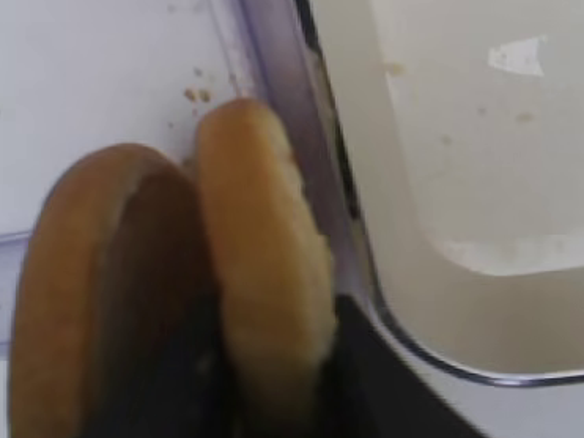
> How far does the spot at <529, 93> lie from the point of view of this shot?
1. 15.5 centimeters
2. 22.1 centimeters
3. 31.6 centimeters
1
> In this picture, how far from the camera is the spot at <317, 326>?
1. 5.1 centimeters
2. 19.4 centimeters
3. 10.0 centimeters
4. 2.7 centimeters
3
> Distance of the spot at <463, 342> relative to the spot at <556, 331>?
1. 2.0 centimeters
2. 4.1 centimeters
1
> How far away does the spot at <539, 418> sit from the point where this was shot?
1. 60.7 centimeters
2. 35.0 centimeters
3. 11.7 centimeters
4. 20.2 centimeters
4
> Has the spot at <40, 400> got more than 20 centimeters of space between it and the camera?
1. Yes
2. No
2
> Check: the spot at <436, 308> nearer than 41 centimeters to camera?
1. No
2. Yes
2
